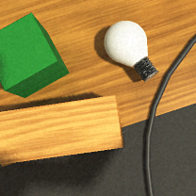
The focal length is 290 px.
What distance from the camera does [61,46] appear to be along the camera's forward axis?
11.05 inches

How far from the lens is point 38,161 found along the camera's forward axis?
0.270 meters

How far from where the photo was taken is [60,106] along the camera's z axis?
0.224 metres

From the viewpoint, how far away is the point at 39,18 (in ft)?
0.942

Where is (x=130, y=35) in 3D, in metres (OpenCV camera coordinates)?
(0.027, -0.052, 0.235)

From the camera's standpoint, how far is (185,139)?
0.843 feet

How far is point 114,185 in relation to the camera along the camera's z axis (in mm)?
259

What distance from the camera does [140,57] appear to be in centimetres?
24.2

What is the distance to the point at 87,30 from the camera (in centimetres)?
28.0

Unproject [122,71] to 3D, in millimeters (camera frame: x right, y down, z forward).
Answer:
(23, -26, 271)

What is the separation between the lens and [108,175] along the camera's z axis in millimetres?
261
